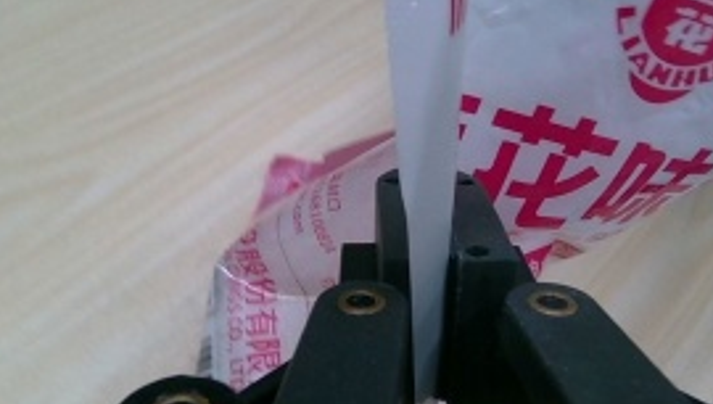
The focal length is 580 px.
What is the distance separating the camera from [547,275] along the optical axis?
0.671 ft

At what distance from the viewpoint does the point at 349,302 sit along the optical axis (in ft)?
0.253

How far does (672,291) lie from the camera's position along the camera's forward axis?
20.4 cm

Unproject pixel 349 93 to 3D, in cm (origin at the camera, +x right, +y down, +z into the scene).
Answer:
(-0.2, -4.8, 25.7)

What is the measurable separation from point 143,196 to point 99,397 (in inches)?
2.94

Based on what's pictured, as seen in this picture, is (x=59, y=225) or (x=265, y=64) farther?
(x=265, y=64)

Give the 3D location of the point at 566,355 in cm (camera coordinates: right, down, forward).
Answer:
(2.4, 1.7, 6.3)

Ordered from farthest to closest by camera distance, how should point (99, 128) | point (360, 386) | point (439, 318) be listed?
point (99, 128), point (439, 318), point (360, 386)

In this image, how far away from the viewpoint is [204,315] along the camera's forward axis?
188 millimetres

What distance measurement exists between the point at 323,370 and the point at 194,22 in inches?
9.92

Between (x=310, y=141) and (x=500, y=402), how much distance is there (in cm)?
17.2

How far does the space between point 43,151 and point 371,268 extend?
181 mm

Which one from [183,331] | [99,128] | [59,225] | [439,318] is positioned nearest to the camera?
[439,318]

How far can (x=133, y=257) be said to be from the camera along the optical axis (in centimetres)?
19.9

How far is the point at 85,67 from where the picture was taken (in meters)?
0.256

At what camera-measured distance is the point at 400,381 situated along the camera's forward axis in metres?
0.061

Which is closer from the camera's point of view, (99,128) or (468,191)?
(468,191)

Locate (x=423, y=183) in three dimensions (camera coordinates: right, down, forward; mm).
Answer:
(9, -2, 75)

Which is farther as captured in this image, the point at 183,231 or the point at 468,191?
the point at 183,231

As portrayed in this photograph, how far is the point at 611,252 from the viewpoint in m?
0.213

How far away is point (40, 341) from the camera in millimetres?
180

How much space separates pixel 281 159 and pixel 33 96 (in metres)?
0.107
